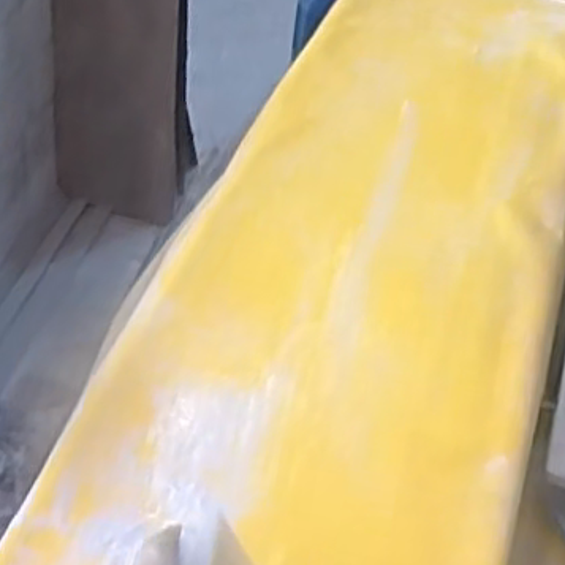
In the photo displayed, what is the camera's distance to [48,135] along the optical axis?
1.564 m

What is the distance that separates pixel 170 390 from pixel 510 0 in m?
0.694

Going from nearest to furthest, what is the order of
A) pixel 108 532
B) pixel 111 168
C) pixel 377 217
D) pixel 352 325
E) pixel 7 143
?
pixel 108 532, pixel 352 325, pixel 377 217, pixel 7 143, pixel 111 168

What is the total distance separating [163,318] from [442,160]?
1.110ft

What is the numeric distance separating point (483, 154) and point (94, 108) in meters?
0.839

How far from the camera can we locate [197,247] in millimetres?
824

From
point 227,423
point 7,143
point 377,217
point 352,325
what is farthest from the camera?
point 7,143

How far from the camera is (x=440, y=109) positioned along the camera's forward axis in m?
0.971

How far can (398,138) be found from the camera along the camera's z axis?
93.5 centimetres

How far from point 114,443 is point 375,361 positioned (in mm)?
216

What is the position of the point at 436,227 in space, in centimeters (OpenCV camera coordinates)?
(14.1, -5.2, 85.3)

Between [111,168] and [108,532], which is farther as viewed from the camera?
[111,168]

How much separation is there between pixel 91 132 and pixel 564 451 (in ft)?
3.496

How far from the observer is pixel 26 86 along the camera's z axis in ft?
4.762

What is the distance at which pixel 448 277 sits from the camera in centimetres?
80.5

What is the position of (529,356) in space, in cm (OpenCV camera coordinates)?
(19.2, 5.7, 73.6)

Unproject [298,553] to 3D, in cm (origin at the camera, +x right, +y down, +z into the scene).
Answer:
(1.0, 17.9, 62.9)

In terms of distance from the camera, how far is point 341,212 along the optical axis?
861mm

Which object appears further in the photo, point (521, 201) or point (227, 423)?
point (521, 201)

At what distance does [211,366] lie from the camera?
73.5 cm

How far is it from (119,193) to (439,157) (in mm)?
861

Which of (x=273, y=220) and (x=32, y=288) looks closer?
(x=273, y=220)

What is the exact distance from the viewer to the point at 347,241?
838 millimetres
